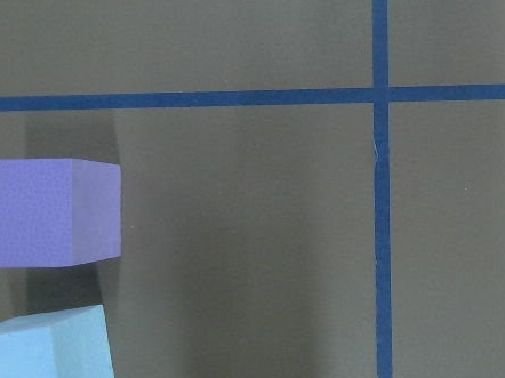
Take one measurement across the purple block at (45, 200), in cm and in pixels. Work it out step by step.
True size ≈ 6.0 cm
Edge pixels: (45, 159), (45, 266)
Size in pixels = 266 - 159 = 107 px
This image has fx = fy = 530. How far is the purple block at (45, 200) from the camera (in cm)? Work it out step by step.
Depth = focal length * true size / size in pixels = 530 * 6.0 / 107 = 29.7 cm
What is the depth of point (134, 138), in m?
0.354
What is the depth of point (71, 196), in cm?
29.3
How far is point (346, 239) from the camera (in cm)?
34.3
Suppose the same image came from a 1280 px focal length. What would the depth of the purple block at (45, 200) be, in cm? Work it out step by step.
Depth = focal length * true size / size in pixels = 1280 * 6.0 / 107 = 71.8 cm
